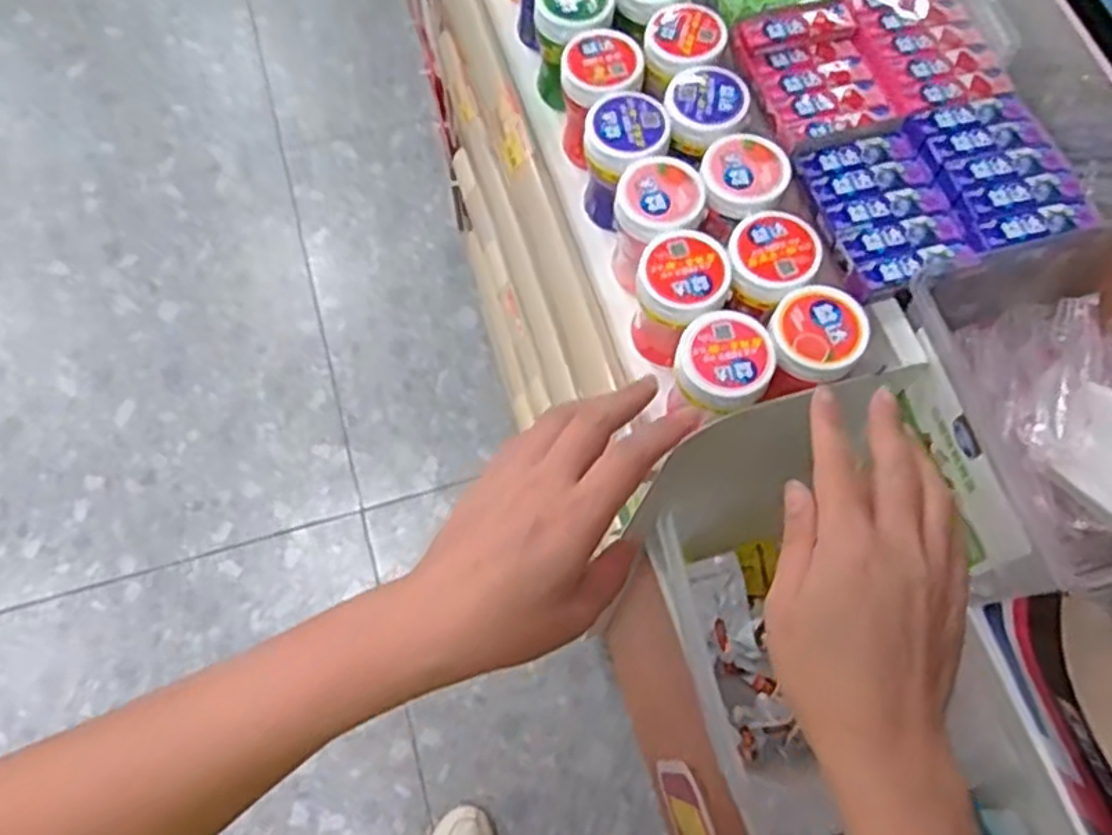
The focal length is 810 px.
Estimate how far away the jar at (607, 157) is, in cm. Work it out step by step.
Opposite edges: (658, 102), (584, 209)
Actual size ~ 8.8 cm
Apparent size = sqrt((658 - 584)**2 + (209 - 102)**2) = 130 px
Depth = focal length * actual size / apparent size = 810 * 8.8 / 130 = 54.8 cm
